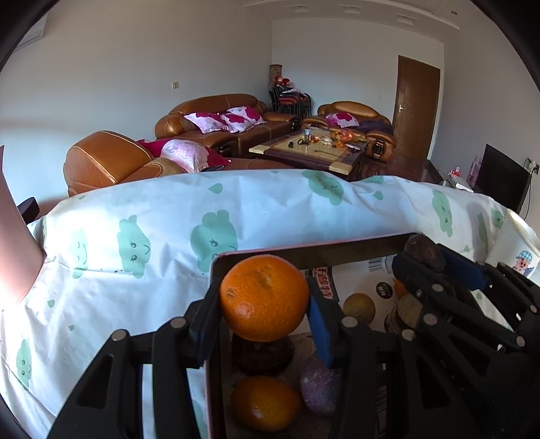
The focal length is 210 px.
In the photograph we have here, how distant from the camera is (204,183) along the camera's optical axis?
199 mm

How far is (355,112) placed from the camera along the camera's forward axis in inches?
116.74

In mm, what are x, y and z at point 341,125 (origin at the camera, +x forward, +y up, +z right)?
(2831, 1693, 1247)

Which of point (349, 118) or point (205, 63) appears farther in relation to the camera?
point (349, 118)

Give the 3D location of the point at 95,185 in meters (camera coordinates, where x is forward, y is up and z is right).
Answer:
(0.859, 0.258, -0.955)

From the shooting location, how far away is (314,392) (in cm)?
7.8

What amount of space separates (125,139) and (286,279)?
1222 mm

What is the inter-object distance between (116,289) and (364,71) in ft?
14.727

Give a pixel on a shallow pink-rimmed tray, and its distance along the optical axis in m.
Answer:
[216, 267], 0.141 m

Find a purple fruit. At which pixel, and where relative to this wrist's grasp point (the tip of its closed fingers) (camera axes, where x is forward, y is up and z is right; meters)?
(319, 388), offset (-0.053, -0.043, 0.028)

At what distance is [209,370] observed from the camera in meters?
0.083

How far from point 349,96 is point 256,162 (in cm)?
322.6

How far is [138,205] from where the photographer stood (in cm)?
18.7

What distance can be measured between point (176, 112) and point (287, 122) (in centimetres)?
168.7

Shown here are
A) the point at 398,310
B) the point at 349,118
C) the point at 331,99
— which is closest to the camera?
the point at 398,310

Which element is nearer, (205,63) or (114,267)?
(114,267)

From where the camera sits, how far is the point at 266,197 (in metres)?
0.193

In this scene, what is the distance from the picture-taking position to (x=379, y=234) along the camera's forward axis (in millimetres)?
184

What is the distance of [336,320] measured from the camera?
0.256 feet

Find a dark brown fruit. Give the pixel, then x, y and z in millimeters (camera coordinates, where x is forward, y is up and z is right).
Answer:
(263, 356), at (109, -76, 0)
